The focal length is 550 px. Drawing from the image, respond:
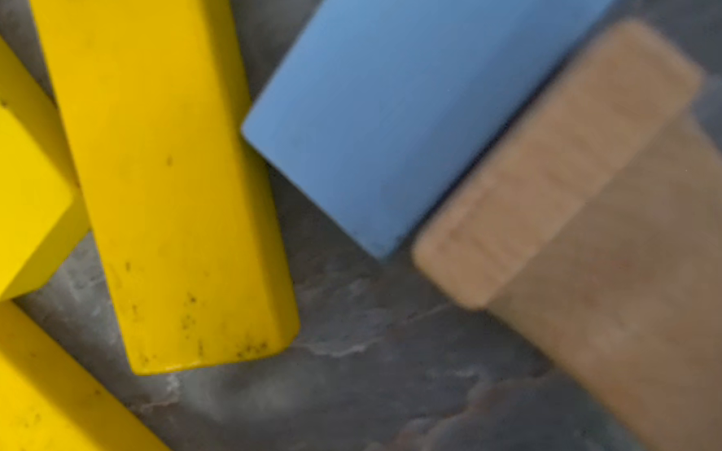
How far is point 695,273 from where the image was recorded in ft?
0.268

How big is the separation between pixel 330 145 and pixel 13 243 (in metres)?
0.061

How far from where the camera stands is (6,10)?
10.2cm

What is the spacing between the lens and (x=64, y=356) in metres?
0.106

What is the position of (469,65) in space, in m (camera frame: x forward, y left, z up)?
(0.079, -0.012, 0.018)

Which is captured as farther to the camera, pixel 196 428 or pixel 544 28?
pixel 196 428

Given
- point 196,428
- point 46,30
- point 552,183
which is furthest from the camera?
point 196,428

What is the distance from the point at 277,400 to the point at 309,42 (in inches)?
2.35

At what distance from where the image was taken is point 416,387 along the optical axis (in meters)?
0.099

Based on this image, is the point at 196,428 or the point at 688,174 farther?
the point at 196,428

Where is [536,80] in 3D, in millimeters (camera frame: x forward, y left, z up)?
(78, -20, 16)

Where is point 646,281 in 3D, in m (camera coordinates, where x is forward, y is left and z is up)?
(0.082, -0.036, -0.008)

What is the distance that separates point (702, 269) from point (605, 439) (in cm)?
3.0

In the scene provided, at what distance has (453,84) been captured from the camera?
0.079 metres

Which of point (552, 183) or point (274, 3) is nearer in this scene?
point (552, 183)

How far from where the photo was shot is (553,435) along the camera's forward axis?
0.317ft

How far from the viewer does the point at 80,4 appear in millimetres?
84

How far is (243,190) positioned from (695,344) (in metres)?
0.063

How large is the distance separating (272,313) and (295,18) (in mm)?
45

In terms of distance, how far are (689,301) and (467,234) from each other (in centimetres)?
3.5

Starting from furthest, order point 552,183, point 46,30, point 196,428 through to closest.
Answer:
point 196,428 > point 46,30 > point 552,183

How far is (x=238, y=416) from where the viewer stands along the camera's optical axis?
10.5cm

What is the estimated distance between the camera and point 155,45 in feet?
0.272
